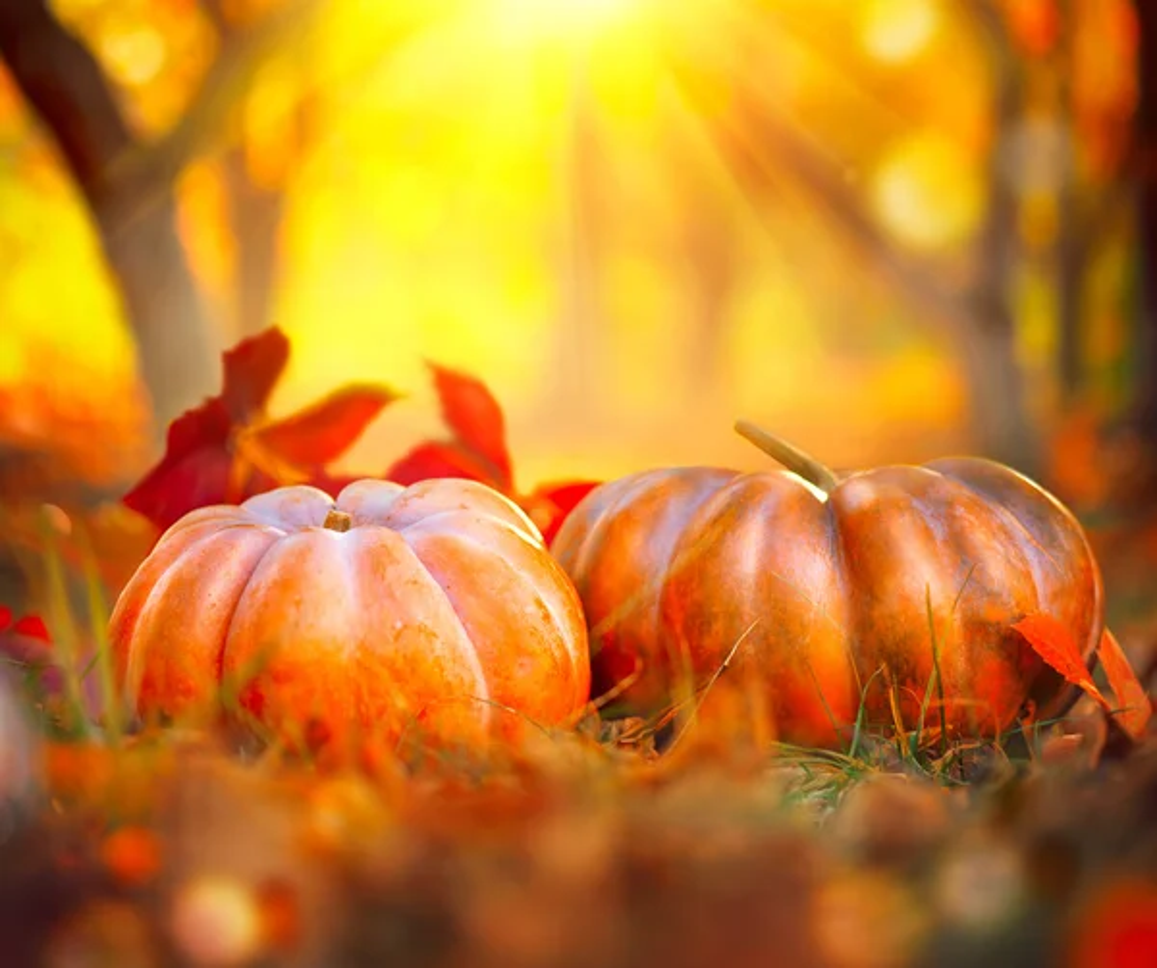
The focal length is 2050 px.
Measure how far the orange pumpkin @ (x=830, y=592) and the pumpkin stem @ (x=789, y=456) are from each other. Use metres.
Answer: 0.088 m.
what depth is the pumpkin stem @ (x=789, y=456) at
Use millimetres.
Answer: 1004 mm.
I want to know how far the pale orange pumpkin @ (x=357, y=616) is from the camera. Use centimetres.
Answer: 84.7 cm.
